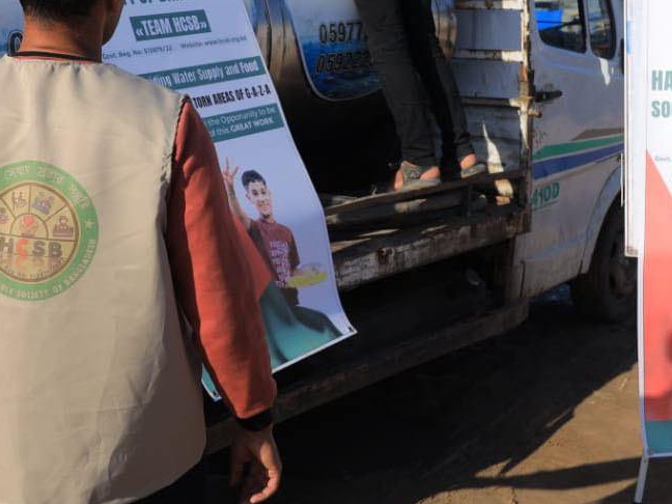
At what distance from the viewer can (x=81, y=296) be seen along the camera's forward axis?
189 centimetres

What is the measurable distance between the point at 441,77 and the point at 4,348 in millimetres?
3620

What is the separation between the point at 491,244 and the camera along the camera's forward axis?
5381 mm

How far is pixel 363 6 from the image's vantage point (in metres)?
4.92

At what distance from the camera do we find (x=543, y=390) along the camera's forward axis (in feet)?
19.8

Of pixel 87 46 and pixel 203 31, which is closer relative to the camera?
pixel 87 46

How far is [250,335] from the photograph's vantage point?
2.02m

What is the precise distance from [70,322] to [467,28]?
13.8 feet

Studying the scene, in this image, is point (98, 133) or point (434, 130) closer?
point (98, 133)

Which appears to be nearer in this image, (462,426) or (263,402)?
(263,402)

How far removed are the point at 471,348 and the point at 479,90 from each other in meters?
1.74

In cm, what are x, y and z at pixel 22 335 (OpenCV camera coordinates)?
(-54, 14, 191)

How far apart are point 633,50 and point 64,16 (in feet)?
10.6

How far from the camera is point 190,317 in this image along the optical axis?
202cm

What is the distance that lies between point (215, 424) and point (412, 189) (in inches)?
56.1

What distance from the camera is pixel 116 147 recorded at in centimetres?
184

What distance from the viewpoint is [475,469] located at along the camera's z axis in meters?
5.02

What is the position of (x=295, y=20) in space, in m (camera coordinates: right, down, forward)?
(-0.19, -1.05, 4.89)

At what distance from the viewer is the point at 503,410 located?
5.74m

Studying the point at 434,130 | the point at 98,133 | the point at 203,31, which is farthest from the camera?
the point at 434,130

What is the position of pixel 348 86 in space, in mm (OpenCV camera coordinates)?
(64, -811, 5303)

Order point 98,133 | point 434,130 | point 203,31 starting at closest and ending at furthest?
point 98,133 → point 203,31 → point 434,130

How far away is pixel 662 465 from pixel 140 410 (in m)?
3.70
